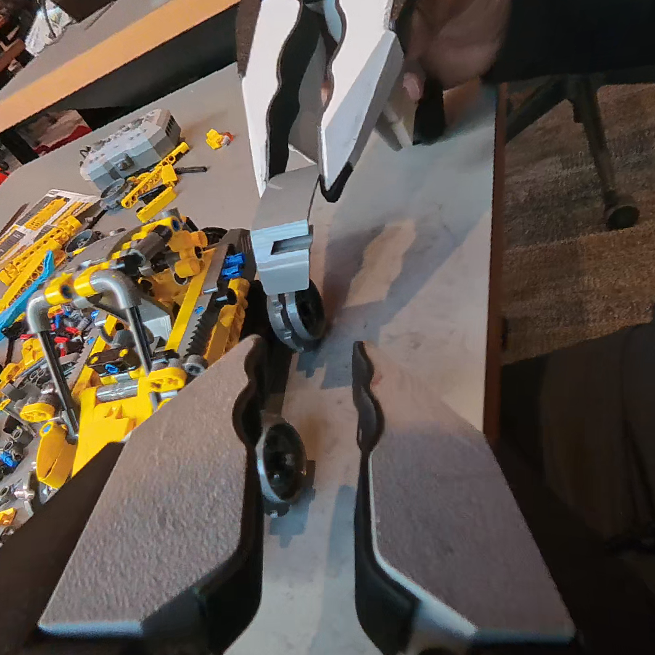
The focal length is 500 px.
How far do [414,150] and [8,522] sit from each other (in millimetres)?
319

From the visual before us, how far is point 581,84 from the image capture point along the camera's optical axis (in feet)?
3.80

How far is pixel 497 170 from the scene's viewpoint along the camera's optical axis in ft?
0.94

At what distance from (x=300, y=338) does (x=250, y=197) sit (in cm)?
19.4

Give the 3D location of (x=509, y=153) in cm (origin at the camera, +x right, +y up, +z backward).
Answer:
(49.1, 45.5, -144.5)

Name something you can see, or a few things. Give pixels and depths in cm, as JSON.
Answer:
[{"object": "dark wheel", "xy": [284, 459], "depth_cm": 17.7}]

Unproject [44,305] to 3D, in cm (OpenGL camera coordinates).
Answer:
(-11.1, 0.7, -19.4)

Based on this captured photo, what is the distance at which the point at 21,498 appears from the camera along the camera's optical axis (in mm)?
262

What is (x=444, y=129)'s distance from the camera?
330mm

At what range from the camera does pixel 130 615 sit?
0.06 m

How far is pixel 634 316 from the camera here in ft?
3.14

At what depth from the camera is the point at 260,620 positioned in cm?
16.2

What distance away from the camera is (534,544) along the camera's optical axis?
0.235ft

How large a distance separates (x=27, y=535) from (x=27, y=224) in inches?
24.84
